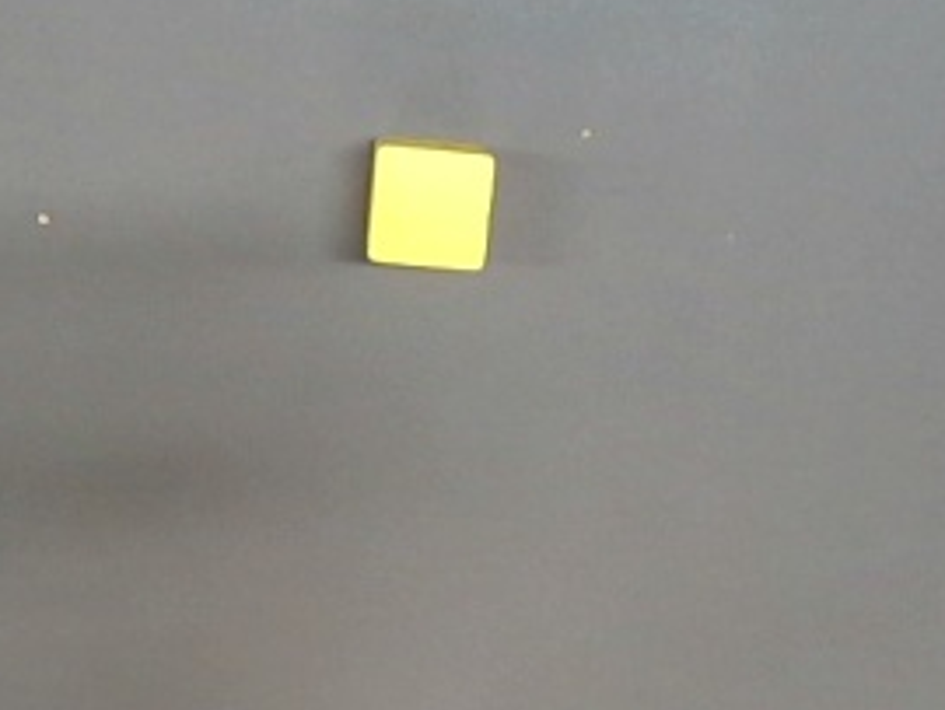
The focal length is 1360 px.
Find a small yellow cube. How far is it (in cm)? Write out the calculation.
Location: (435, 187)
Opposite edges: (424, 268), (437, 146)
Size in the image = √((437 - 424)² + (268 - 146)²) = 123 px
Real size ≈ 5.1 cm
Depth = focal length × real size / size in the image = 1360 × 5.1 / 123 = 56.4 cm
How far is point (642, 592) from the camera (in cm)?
66.6
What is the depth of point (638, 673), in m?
0.677
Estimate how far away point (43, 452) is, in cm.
64.5
